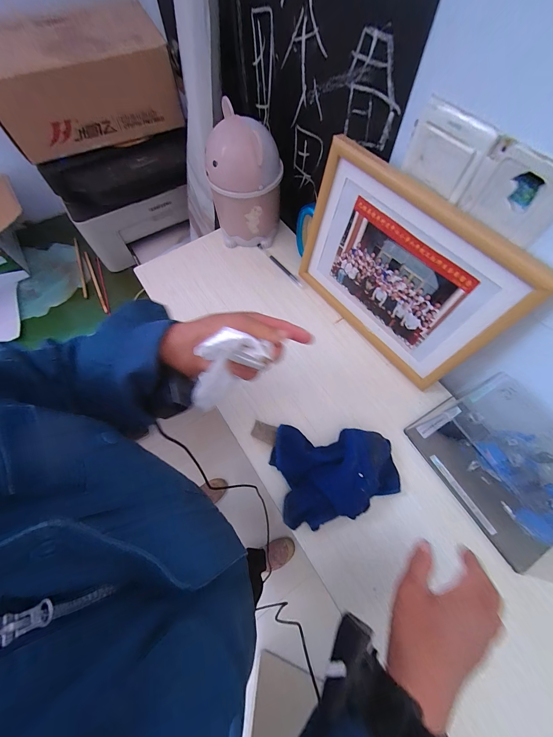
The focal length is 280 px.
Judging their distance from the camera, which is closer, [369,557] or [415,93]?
[415,93]

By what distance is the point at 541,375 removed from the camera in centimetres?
35.3

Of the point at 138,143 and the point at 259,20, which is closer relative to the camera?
the point at 259,20

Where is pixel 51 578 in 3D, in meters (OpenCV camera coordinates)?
(-0.115, 0.107, 0.143)

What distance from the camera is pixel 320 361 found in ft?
1.609

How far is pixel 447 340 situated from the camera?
392mm

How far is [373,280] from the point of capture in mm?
435

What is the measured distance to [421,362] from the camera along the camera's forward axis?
439 millimetres

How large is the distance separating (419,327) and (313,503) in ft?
0.950

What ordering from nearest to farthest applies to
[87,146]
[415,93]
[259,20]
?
[415,93] < [259,20] < [87,146]

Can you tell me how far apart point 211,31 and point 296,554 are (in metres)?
1.419

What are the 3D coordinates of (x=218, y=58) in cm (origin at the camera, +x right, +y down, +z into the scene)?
(-10.2, -54.6, 49.6)

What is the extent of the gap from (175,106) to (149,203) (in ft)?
0.653

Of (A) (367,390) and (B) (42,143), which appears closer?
(A) (367,390)

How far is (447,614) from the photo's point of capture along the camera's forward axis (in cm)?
23.3

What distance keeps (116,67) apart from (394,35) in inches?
18.22

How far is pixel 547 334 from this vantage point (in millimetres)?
339

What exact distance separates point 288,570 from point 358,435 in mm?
928

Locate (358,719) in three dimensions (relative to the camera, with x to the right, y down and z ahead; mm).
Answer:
(63, 269, 216)

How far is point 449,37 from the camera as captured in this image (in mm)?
283

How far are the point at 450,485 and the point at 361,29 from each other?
0.575 metres

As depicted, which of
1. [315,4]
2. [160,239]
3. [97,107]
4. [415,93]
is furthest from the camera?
[160,239]

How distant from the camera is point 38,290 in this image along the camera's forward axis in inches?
29.62
